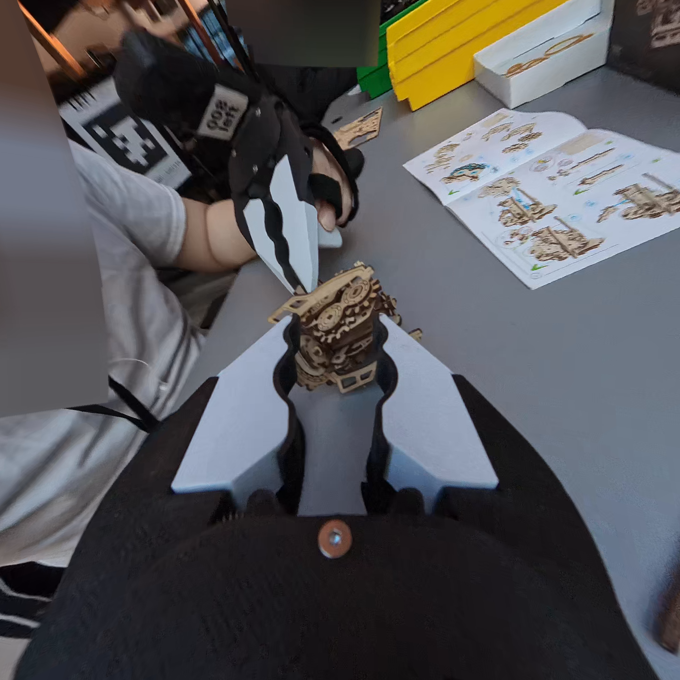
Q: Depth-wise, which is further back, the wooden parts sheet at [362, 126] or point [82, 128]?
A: Point [82, 128].
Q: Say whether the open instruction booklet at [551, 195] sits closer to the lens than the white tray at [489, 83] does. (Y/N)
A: Y.
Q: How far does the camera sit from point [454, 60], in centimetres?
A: About 45.9 cm.
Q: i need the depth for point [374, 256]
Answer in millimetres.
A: About 307 mm.
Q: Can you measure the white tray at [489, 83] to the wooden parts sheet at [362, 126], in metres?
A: About 0.261 m.
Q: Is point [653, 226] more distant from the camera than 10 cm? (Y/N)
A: Y.
